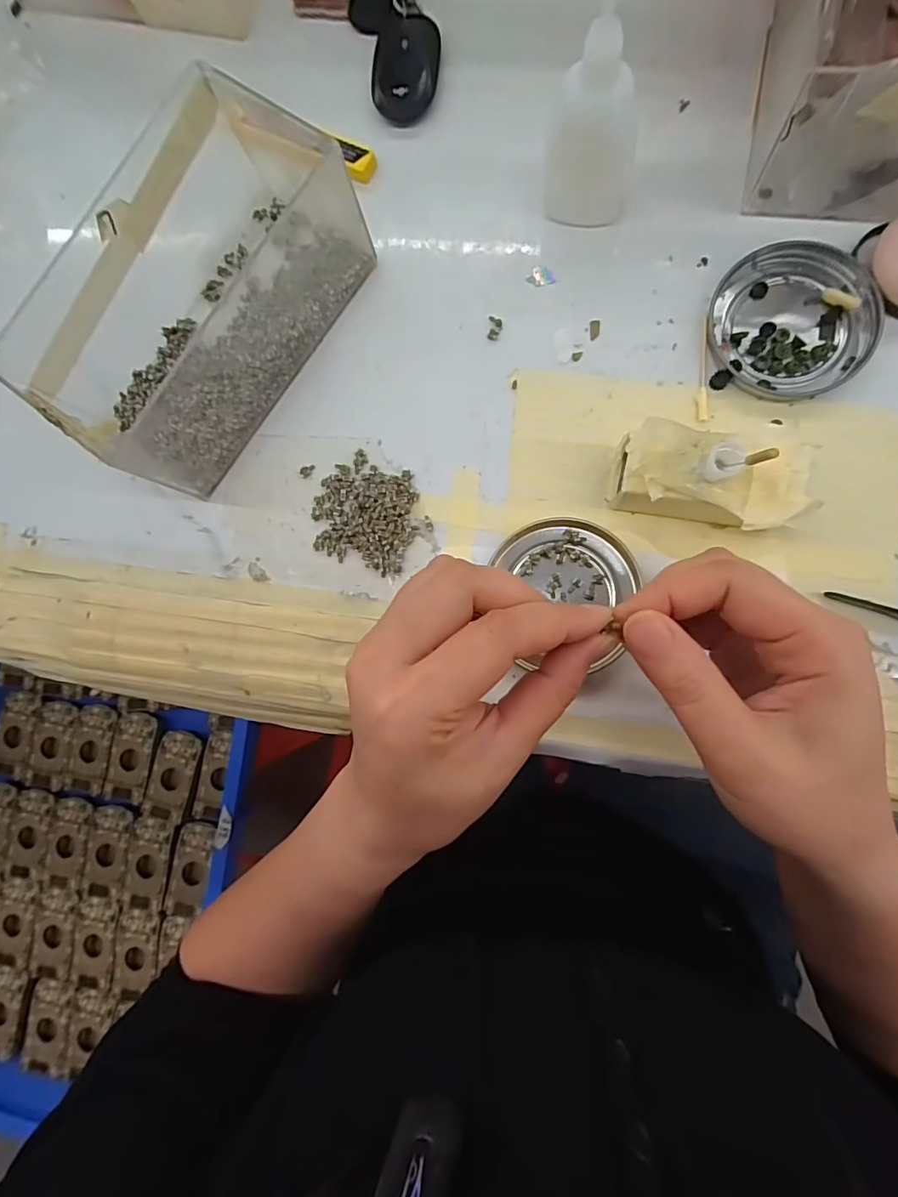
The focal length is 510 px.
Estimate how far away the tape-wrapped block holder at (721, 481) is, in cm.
24.2
